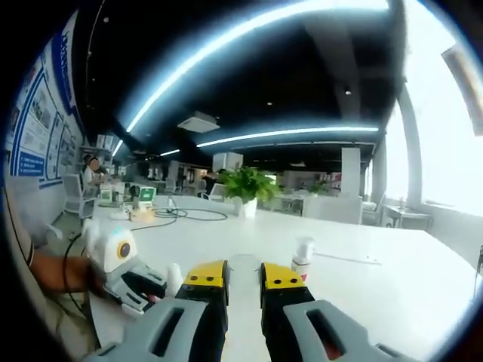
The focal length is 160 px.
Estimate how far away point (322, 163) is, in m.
4.854
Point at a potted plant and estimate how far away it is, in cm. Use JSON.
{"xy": [245, 185], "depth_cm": 89.7}
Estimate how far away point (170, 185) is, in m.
4.750
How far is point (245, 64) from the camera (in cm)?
186.9
